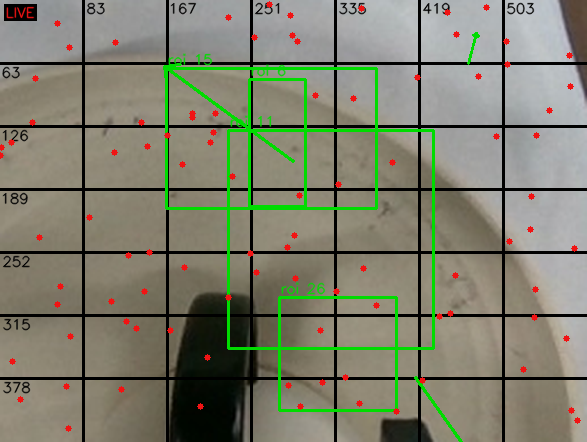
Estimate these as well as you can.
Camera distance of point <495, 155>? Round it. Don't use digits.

ten inches

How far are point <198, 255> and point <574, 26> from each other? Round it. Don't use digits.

five inches

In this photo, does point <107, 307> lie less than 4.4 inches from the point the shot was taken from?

no

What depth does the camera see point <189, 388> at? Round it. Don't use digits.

eight inches

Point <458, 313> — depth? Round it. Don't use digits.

ten inches

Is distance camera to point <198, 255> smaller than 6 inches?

no

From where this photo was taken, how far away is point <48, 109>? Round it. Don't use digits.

ten inches

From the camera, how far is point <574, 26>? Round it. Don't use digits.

nine inches

